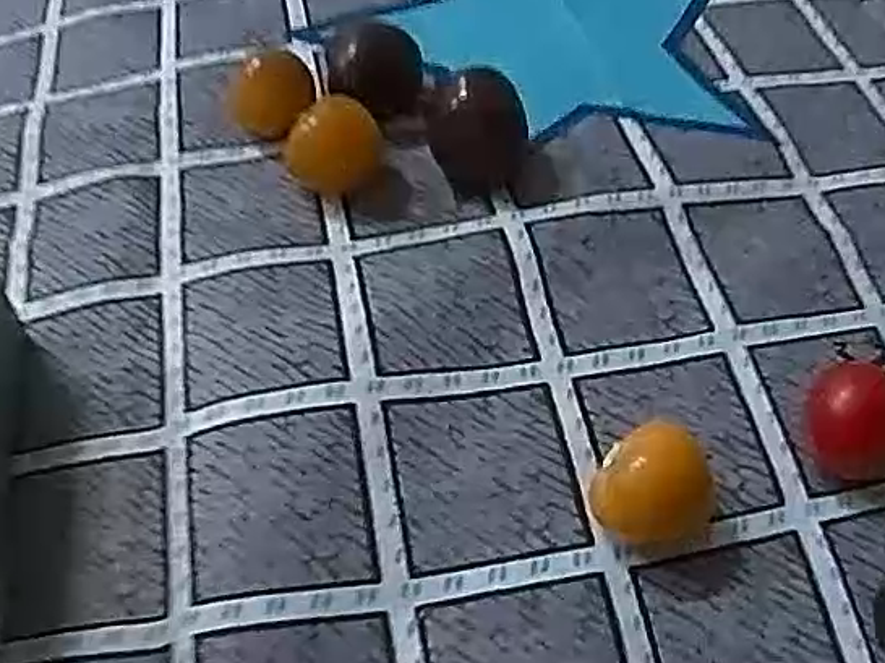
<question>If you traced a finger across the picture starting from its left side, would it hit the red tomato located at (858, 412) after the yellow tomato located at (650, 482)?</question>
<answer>Yes</answer>
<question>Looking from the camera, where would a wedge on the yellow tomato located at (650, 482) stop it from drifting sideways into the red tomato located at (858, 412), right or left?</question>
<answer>Right</answer>
